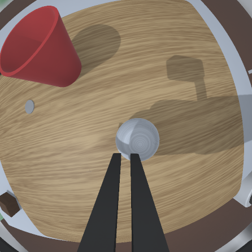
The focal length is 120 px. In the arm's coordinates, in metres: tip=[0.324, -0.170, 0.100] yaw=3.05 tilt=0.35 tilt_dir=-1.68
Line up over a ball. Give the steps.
Ball: at (137, 138)
Where the gripper would land: (125, 152)
Offset right in the picture ~ 0.009 m
Offset up in the picture ~ 0.014 m
Picture right, in the arm's axes = (cos(yaw), sin(yaw)) = (cos(3.05), sin(3.05)) = (-0.996, 0.091)
Picture up, in the arm's axes = (-sin(yaw), cos(yaw)) = (-0.091, -0.996)
Move = offset right * picture right + offset up * picture up = 0.009 * (-0.996, 0.091) + 0.014 * (-0.091, -0.996) = (-0.010, -0.013) m
Goal = tip + move = (0.324, -0.170) + (-0.010, -0.013) = (0.314, -0.183) m
Distance to move = sqrt((-0.010)**2 + (-0.013)**2) = 0.016 m
Lined up before moving (within 0.02 m)? 0.016 < 0.02, so yes
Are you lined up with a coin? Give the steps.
Coin: at (29, 107)
Where the gripper would land: (125, 152)
Offset right in the picture ~ -0.142 m
Offset up in the picture ~ 0.042 m
Picture right, in the arm's axes = (cos(yaw), sin(yaw)) = (cos(3.05), sin(3.05)) = (-0.996, 0.091)
Picture up, in the arm's axes = (-sin(yaw), cos(yaw)) = (-0.091, -0.996)
Move = offset right * picture right + offset up * picture up = -0.142 * (-0.996, 0.091) + 0.042 * (-0.091, -0.996) = (0.138, -0.055) m
Goal = tip + move = (0.324, -0.170) + (0.138, -0.055) = (0.462, -0.225) m
Distance to move = sqrt(0.138**2 + (-0.055)**2) = 0.149 m
Lined up (within 0.02 m)? 0.149 >= 0.02, so no
